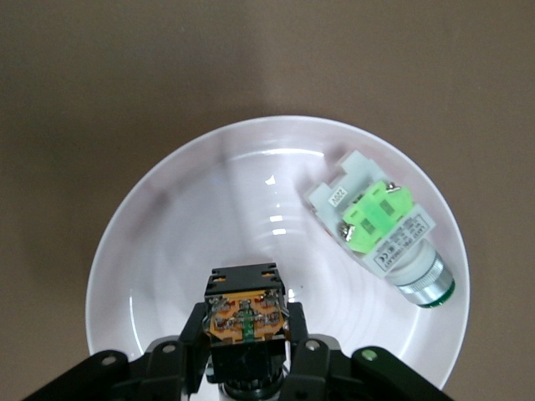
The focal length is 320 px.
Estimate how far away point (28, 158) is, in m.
0.144
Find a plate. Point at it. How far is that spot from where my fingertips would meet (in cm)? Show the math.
Where the fingertips would meet: at (248, 319), depth ≈ 16.4 cm
Plate: at (220, 204), depth ≈ 15.4 cm
Forward = object depth − fingertip depth = 15.4 − 16.4 = -1.0 cm
Right of the fingertips ≈ -1.3 cm
Down from the fingertips ≈ -5.9 cm
Straight-line distance = √(forward² + right² + down²) = √((-1.0)² + (-1.3)² + (-5.9)²) = 6.1 cm
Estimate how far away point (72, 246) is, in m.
0.151
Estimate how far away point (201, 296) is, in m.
0.158
